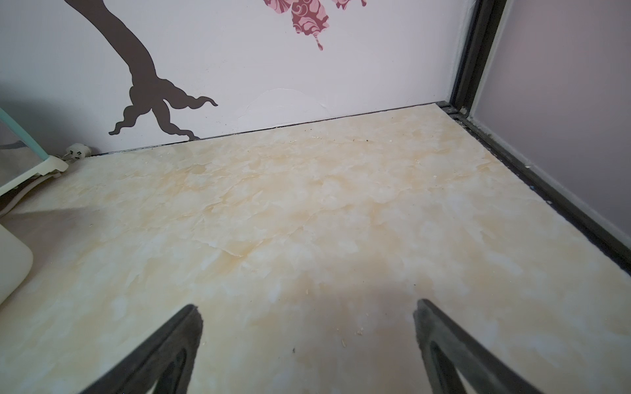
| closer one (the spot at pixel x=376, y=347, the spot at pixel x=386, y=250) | spot at pixel x=376, y=347 |
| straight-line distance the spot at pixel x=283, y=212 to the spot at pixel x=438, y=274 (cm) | 17.8 |
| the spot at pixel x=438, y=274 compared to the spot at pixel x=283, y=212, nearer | spot at pixel x=438, y=274 |
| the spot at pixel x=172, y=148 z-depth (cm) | 47.1 |
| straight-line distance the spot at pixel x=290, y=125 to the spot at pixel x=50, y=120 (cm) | 51.5 |
